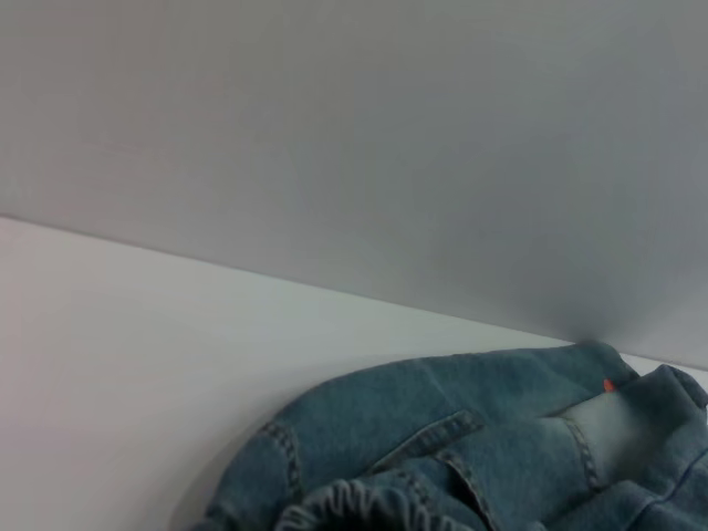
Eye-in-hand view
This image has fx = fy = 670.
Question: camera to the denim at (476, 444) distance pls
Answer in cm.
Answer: 35.1 cm, roughly.

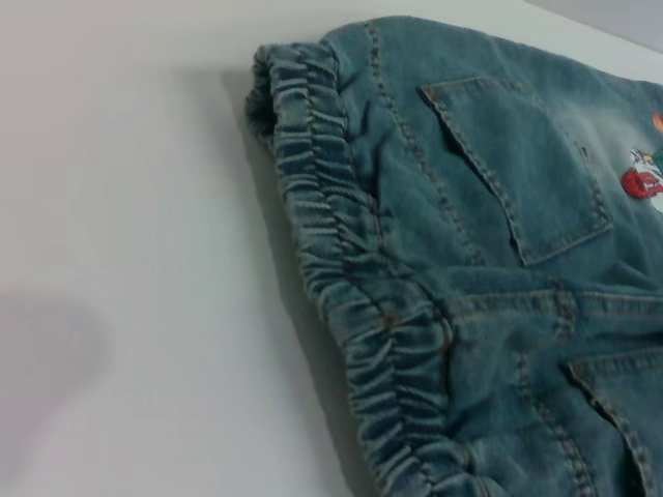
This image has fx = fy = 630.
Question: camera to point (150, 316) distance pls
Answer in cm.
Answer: 22.4 cm, roughly.

